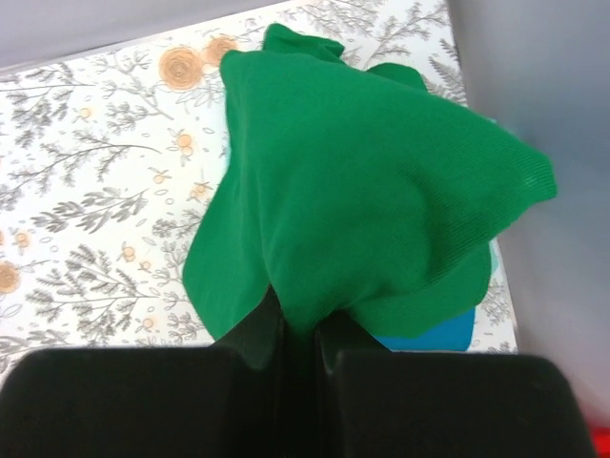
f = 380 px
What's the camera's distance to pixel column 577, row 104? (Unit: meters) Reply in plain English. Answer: The camera sees pixel column 577, row 104 at a depth of 0.259m.
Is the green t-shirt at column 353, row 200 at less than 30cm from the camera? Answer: Yes.
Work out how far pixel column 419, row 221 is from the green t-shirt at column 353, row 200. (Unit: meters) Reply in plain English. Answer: The 3D distance between pixel column 419, row 221 and the green t-shirt at column 353, row 200 comes to 0.021m.
